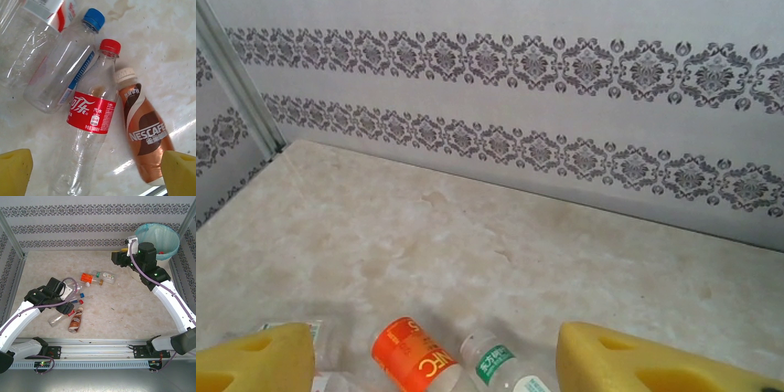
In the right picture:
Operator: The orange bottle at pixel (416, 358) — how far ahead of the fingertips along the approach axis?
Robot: 9.4 inches
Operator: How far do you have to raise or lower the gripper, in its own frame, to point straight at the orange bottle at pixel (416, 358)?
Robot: Down 10.6 inches
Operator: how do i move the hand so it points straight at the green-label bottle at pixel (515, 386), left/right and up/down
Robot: Right 3.0 inches; down 10.4 inches
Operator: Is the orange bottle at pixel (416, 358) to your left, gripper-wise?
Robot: Yes
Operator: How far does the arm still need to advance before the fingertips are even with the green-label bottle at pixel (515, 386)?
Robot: 7.9 inches
